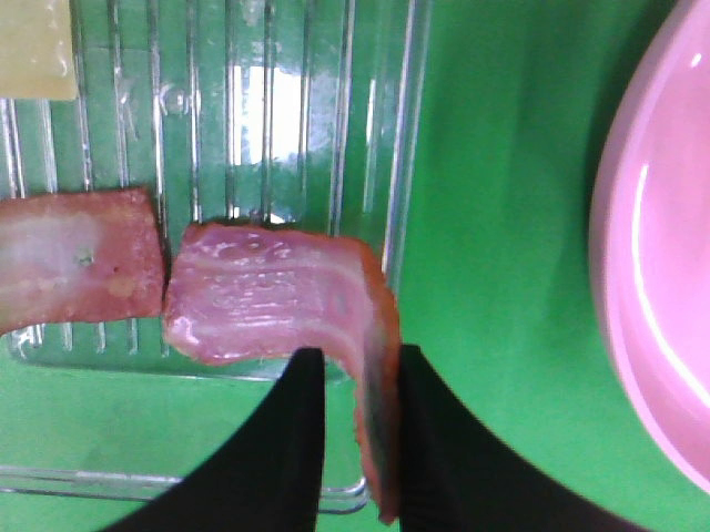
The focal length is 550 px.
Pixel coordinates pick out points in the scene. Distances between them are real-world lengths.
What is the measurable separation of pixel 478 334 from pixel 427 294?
0.02m

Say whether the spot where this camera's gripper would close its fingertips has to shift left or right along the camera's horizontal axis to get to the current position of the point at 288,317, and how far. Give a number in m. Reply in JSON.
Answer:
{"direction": "left", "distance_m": 0.021}

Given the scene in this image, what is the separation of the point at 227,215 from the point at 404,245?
0.189ft

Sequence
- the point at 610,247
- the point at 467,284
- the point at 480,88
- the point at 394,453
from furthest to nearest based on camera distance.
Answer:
the point at 467,284, the point at 480,88, the point at 610,247, the point at 394,453

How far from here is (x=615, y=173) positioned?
144 mm

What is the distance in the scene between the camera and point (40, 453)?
6.22 inches

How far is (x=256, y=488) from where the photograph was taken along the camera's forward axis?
68mm

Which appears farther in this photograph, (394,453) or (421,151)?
(421,151)

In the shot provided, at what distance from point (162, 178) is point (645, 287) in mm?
155

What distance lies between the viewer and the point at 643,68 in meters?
0.14

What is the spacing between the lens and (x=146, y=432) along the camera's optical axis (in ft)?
0.56

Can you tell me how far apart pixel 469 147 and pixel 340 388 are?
95 mm

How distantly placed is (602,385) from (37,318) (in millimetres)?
193

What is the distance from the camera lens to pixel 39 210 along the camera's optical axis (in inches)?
6.69

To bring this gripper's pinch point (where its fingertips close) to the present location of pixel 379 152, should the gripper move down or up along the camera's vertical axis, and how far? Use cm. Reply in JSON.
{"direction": "up", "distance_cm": 5.9}

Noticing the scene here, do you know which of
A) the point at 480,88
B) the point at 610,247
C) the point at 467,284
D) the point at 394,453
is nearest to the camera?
the point at 394,453

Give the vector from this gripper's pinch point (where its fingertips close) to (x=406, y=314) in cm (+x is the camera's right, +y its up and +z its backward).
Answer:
(1.8, 0.7, -6.6)

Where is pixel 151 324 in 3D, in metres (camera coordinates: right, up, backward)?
(-0.068, -0.028, -0.186)

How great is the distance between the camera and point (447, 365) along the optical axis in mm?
193

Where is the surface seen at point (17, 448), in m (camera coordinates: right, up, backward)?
(-0.098, -0.060, -0.160)

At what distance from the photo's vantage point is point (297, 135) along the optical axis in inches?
6.56

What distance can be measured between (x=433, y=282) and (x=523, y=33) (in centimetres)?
8.0

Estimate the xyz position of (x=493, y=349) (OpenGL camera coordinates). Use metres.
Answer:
(0.049, -0.038, -0.191)

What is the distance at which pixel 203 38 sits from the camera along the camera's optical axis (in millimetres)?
158

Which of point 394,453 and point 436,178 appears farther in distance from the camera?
point 436,178

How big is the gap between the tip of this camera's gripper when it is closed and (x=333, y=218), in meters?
0.07
